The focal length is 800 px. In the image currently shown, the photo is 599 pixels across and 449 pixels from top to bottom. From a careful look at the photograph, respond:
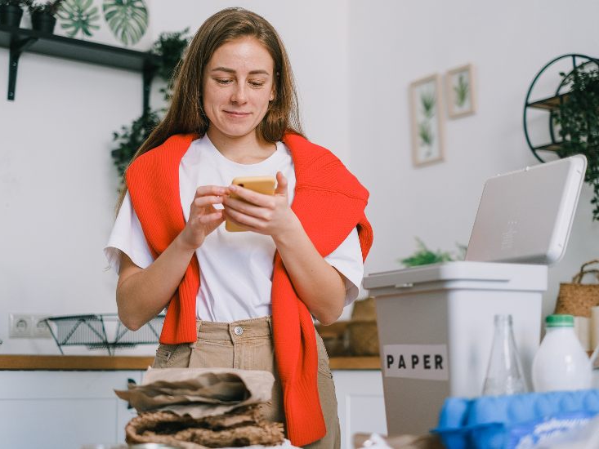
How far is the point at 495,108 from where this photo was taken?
10.0 feet

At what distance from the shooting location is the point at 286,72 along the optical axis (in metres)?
1.36

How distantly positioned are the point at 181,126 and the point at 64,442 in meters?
1.34

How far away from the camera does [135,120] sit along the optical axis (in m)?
3.21

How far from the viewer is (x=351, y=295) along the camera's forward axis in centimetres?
133

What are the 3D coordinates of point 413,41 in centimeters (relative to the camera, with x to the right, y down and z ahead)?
(49, -80, 347)

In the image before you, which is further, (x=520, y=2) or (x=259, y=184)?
(x=520, y=2)

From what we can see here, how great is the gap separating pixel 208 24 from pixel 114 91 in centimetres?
203

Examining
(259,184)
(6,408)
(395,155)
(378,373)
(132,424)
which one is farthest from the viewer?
(395,155)

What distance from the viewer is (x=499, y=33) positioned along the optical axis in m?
3.07

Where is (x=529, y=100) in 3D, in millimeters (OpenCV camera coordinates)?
(837, -453, 2908)

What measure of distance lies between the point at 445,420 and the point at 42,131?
8.31ft

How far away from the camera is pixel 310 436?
1157mm

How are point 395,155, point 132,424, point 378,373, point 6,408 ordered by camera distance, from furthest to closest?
1. point 395,155
2. point 378,373
3. point 6,408
4. point 132,424

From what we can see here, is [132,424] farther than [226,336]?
No

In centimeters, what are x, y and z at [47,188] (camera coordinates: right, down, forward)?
(-96, -14, 304)

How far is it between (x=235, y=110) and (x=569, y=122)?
1.61 metres

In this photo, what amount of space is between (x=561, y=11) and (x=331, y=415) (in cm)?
211

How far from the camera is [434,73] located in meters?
3.35

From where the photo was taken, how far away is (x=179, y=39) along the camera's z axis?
3229 mm

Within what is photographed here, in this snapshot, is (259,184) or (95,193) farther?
(95,193)

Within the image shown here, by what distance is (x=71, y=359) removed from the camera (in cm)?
239

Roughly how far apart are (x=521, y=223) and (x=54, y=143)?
7.43 feet
